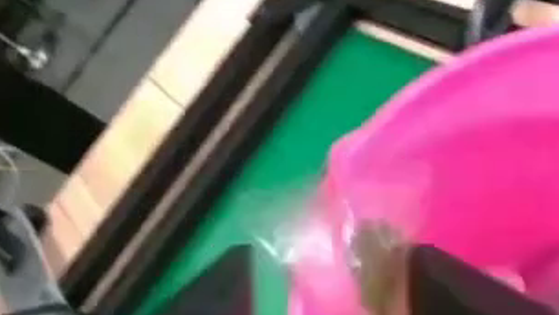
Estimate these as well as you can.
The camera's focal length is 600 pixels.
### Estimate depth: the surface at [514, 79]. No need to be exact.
0.19 m

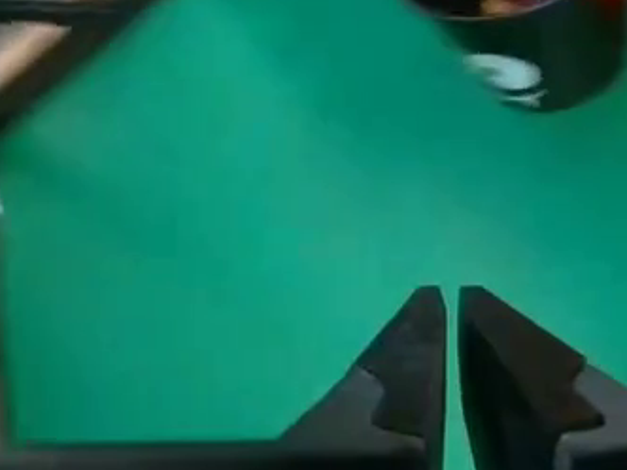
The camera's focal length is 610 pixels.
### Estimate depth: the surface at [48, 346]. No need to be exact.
0.57 m

